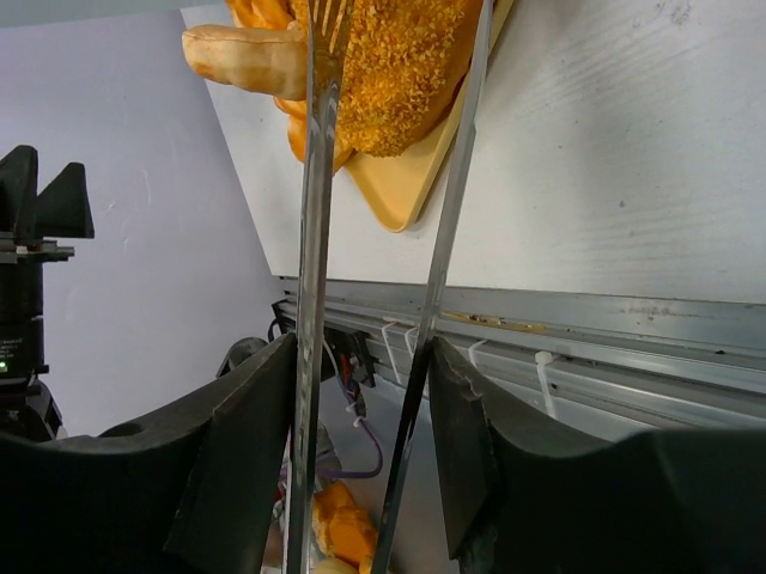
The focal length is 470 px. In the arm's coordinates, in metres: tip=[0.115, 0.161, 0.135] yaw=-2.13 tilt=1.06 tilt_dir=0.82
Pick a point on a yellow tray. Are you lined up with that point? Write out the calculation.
Yellow tray: at (395, 184)
Spot straight below the gripper: (625, 240)
Error right in the image ~ -0.176 m
Error up in the image ~ -0.055 m, after correcting for the viewing angle (in raw pixels, the point is above the landing spot)
Image right, in the arm's axes = (cos(yaw), sin(yaw)) = (cos(-2.13), sin(-2.13)) = (-0.531, -0.848)
Image up, in the arm's axes = (-sin(yaw), cos(yaw)) = (0.848, -0.531)
Move = error right * image right + error up * image up = -0.176 * (-0.531, -0.848) + (-0.055) * (0.848, -0.531) = (0.047, 0.178) m
Target = tip + move = (0.115, 0.161) + (0.047, 0.178) = (0.162, 0.339) m
Distance to move = sqrt(0.047**2 + 0.178**2) = 0.184 m
Lined up (within 0.02 m)? 0.184 >= 0.02, so no
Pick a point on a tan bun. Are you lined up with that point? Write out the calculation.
Tan bun: at (248, 59)
Spot straight below the gripper: (625, 240)
Error right in the image ~ -0.202 m
Error up in the image ~ 0.035 m
Image right, in the arm's axes = (cos(yaw), sin(yaw)) = (cos(-2.13), sin(-2.13)) = (-0.531, -0.848)
Image up, in the arm's axes = (-sin(yaw), cos(yaw)) = (0.848, -0.531)
Move = error right * image right + error up * image up = -0.202 * (-0.531, -0.848) + 0.035 * (0.848, -0.531) = (0.137, 0.153) m
Target = tip + move = (0.115, 0.161) + (0.137, 0.153) = (0.252, 0.314) m
Distance to move = sqrt(0.137**2 + 0.153**2) = 0.205 m
Lined up (within 0.02 m)? 0.205 >= 0.02, so no
